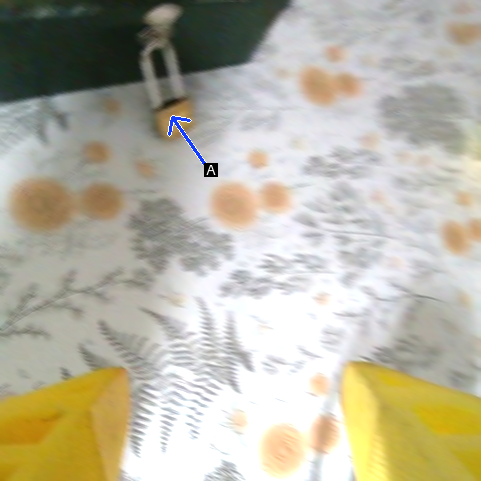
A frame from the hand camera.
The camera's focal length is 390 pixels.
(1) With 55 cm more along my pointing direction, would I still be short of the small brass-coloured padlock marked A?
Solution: No
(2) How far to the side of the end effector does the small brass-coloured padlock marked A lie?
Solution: 4.7 cm to the left to line up with the small brass-coloured padlock marked A.
